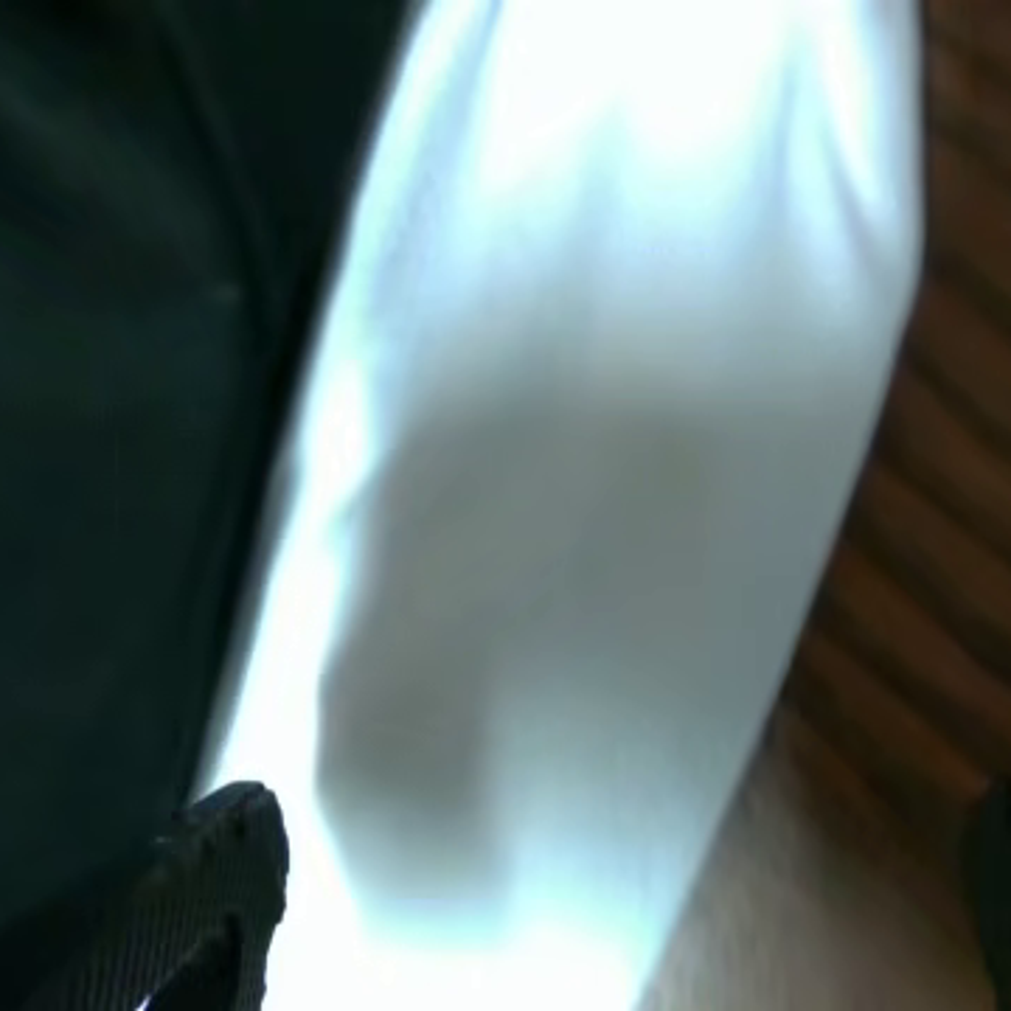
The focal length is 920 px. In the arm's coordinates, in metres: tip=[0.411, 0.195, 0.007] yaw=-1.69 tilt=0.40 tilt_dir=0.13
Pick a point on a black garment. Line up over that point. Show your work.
Black garment: at (37, 178)
Where the gripper would land: (630, 783)
Error right in the image ≈ -0.074 m
Error up in the image ≈ 0.072 m
Image right, in the arm's axes = (cos(yaw), sin(yaw)) = (cos(-1.69), sin(-1.69)) = (-0.119, -0.993)
Image up, in the arm's axes = (-sin(yaw), cos(yaw)) = (0.993, -0.119)
Move = error right × image right + error up × image up = -0.074 × (-0.119, -0.993) + 0.072 × (0.993, -0.119) = (0.080, 0.065) m
Target = tip + move = (0.411, 0.195) + (0.080, 0.065) = (0.491, 0.260) m
Distance to move = √(0.080² + 0.065²) = 0.103 m
Lined up before the move (within 0.02 m)? 0.103 ≥ 0.02, so no
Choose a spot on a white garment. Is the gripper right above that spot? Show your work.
White garment: at (610, 332)
Where the gripper would land: (630, 783)
Error right in the image ≈ -0.003 m
Error up in the image ≈ 0.053 m
Image right, in the arm's axes = (cos(yaw), sin(yaw)) = (cos(-1.69), sin(-1.69)) = (-0.119, -0.993)
Image up, in the arm's axes = (-sin(yaw), cos(yaw)) = (0.993, -0.119)
Move = error right × image right + error up × image up = -0.003 × (-0.119, -0.993) + 0.053 × (0.993, -0.119) = (0.053, -0.003) m
Target = tip + move = (0.411, 0.195) + (0.053, -0.003) = (0.464, 0.192) m
Distance to move = √(0.053² + (-0.003)²) = 0.053 m
Lined up (within 0.02 m)? 0.053 ≥ 0.02, so no
